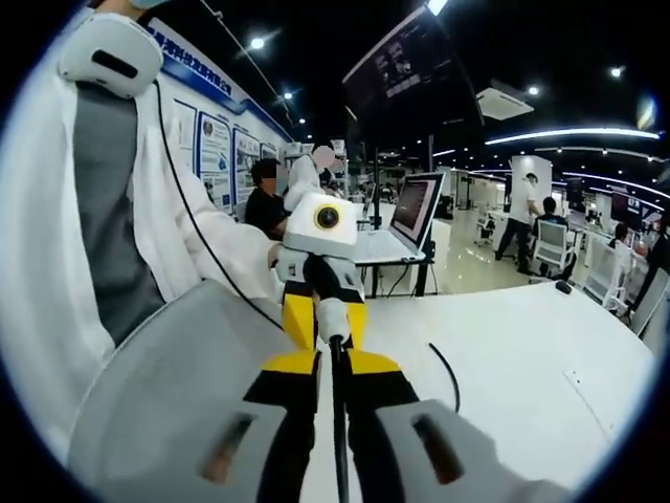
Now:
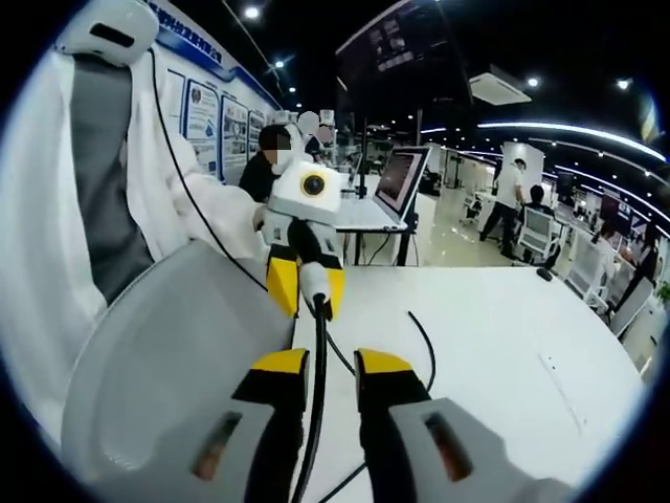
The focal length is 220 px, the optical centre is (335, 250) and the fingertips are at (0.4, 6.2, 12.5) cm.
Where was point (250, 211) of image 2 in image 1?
[265, 249]
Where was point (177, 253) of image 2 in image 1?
[189, 293]
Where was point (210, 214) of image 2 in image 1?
[223, 253]
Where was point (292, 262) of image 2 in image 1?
[308, 298]
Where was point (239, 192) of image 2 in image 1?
[252, 230]
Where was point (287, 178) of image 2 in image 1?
[300, 212]
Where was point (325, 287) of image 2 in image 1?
[343, 324]
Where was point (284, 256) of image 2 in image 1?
[299, 292]
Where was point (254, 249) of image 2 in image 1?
[269, 288]
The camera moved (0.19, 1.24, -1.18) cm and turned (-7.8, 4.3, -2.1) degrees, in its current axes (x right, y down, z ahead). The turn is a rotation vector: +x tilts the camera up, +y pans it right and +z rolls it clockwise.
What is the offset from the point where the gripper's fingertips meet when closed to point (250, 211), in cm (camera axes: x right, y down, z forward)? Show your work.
In image 1: (265, 249)
Lens distortion: small
Corrected for the turn = (265, 249) rotated by (7.8, -4.3, 2.1) degrees = (246, 215)
Parallax in x = 246 - 250 = -4 px, too small to triangulate
Depth by eye ≈ 28.9 cm
Right of the camera ≈ -11.8 cm
Down from the camera ≈ -5.5 cm
Offset = (right, down, depth) - fingertips = (-11.8, -5.5, 28.9) - (0.4, 6.2, 12.5) = (-12.2, -11.7, 16.4) cm
Is that point where the fingertips would close? no
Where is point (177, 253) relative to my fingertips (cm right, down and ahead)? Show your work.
In image 1: (189, 293)
Lens distortion: too large to triangulate
Depth by eye ≈ 22.6 cm
Right of the camera ≈ -19.9 cm
Down from the camera ≈ 0.3 cm
Offset = (right, down, depth) - fingertips = (-19.9, 0.3, 22.6) - (0.4, 6.2, 12.5) = (-20.3, -5.9, 10.1) cm
Is that point where the fingertips would close? no
